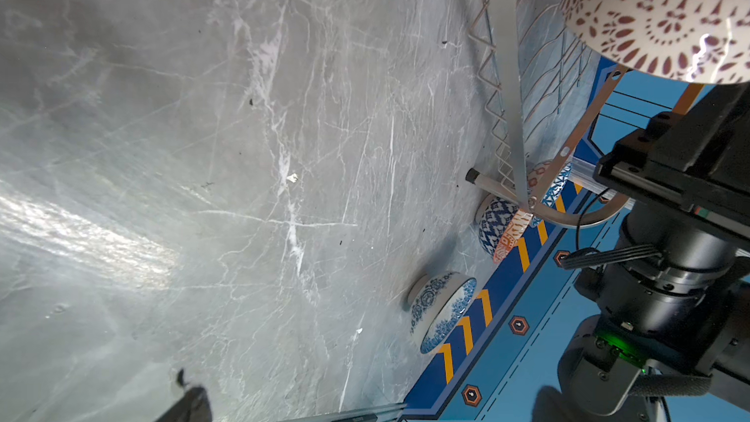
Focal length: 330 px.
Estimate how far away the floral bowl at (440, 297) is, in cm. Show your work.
Physical size ≈ 9.8 cm
Opposite edges: (412, 339), (457, 272)
Apparent size = √((457 − 412)² + (339 − 272)²) = 81 px
Distance from the camera = focal length × physical size ÷ apparent size = 330 × 9.8 ÷ 81 = 39.9 cm
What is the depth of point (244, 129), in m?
0.173
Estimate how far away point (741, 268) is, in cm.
21.5
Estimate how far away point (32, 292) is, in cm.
14.1
